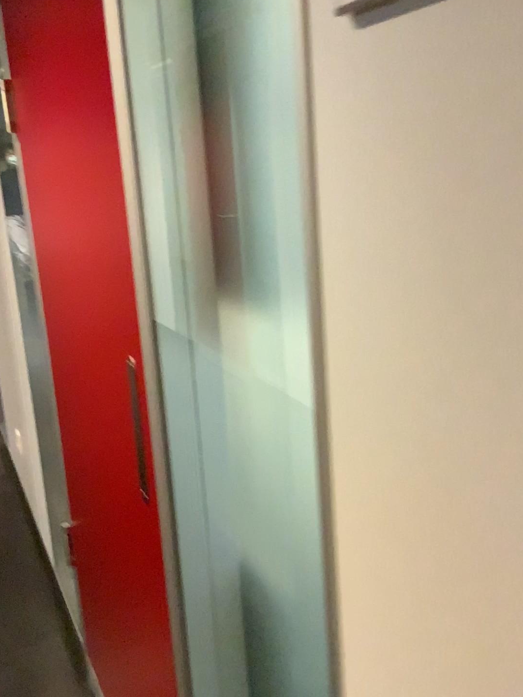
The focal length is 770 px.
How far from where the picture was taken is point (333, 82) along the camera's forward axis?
1.69 feet

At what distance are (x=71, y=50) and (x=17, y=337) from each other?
1.78 meters

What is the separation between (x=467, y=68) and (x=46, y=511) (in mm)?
2452

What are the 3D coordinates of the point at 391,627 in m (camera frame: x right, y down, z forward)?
(0.09, 0.19, 0.54)

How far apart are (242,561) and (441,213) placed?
76 cm

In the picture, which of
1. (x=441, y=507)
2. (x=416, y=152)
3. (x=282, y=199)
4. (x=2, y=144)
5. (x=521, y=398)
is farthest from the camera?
(x=2, y=144)

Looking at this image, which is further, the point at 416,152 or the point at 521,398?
the point at 416,152

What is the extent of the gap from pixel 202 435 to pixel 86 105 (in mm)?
520

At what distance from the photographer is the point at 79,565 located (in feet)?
6.00

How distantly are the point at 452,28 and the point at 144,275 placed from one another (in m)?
0.67

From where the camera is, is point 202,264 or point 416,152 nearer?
point 416,152

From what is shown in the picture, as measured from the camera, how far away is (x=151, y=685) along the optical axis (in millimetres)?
1354

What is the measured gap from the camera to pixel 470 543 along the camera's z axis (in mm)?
442

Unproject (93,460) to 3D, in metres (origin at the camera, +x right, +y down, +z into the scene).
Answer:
(-0.33, 0.22, 1.54)

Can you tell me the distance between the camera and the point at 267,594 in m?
1.07

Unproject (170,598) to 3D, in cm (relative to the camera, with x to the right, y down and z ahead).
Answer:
(-14, 37, 116)

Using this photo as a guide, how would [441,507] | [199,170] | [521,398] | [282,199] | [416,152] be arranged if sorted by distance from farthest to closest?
[199,170]
[282,199]
[441,507]
[416,152]
[521,398]

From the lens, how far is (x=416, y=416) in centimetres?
48

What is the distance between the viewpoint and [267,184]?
0.89 metres

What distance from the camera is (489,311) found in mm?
398

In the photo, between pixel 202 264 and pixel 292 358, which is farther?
pixel 202 264

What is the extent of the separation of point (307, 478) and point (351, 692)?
1.15 feet

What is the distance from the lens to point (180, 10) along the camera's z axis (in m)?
0.91
